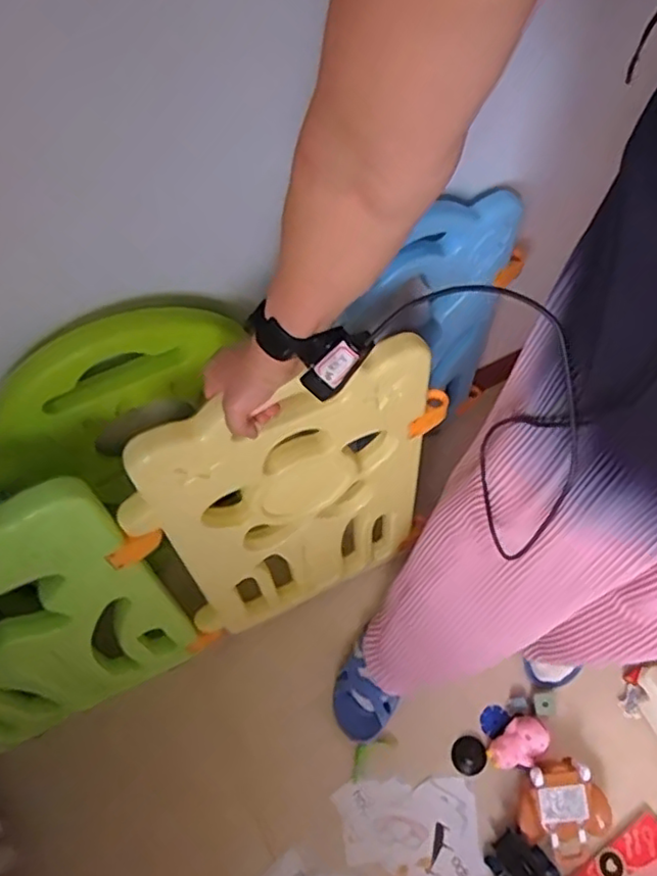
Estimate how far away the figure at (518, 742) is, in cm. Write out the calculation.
Edges: (488, 744), (550, 744)
Actual size ~ 9.7 cm
Size in pixels = 550 - 488 = 62 px
Focal length ~ 660 px
Depth = focal length * actual size / size in pixels = 660 * 9.7 / 62 = 103.3 cm
